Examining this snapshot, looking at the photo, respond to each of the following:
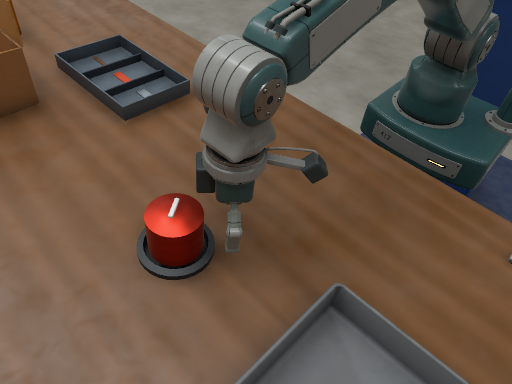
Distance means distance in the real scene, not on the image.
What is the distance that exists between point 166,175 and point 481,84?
135.3 cm

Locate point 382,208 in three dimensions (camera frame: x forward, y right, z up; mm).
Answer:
(607, 184, -24)

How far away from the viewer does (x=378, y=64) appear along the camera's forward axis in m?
2.901

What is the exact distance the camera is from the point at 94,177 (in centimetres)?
59.5

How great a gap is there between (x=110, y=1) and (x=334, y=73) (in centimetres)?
196.7

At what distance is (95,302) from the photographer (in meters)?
0.461

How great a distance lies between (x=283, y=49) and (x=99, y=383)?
35.9cm

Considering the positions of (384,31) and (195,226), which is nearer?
(195,226)

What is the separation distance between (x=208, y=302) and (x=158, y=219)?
110mm

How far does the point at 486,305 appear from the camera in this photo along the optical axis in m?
0.507

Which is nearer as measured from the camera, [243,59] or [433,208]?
[243,59]

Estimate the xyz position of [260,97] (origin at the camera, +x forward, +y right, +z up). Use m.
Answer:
(0.359, 0.004, 0.081)

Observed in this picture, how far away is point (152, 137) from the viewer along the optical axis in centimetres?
67.0

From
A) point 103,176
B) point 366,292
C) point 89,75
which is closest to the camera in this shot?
point 366,292

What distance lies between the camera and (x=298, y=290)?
1.629 ft

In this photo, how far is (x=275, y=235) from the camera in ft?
1.812

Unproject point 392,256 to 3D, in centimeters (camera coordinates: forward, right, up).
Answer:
(54.6, 17.9, -8.5)

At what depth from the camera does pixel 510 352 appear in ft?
1.530

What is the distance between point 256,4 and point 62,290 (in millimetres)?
3413

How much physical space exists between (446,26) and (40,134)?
0.698 meters

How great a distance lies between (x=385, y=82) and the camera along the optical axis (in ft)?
8.966

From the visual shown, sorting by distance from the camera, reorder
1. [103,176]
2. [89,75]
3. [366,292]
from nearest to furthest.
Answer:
[366,292], [103,176], [89,75]

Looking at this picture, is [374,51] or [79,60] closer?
[79,60]
